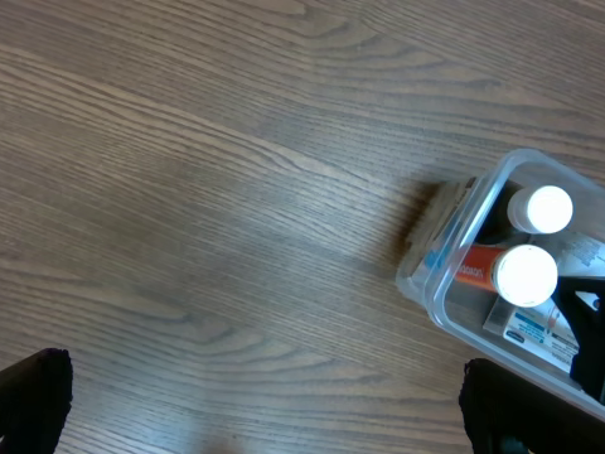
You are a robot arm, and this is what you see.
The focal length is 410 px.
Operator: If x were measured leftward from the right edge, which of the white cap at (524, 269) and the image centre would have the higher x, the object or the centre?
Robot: the centre
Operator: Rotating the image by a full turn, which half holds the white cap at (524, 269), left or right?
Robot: right
